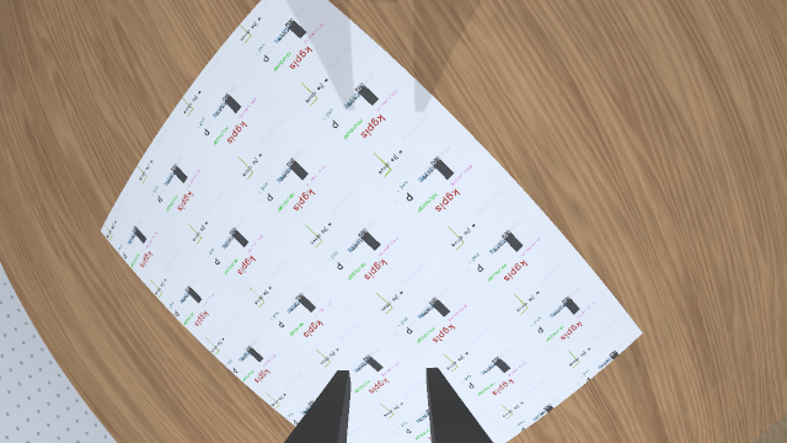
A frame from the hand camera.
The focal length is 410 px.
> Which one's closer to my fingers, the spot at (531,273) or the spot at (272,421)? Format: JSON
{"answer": "spot at (531,273)"}
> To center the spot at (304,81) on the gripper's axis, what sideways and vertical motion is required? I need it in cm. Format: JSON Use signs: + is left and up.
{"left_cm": 4, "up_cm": 9}
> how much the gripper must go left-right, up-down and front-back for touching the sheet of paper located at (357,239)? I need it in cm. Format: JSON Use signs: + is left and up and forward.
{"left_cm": 2, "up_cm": 1, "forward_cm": 10}
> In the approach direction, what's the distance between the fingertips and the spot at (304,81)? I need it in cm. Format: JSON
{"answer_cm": 11}
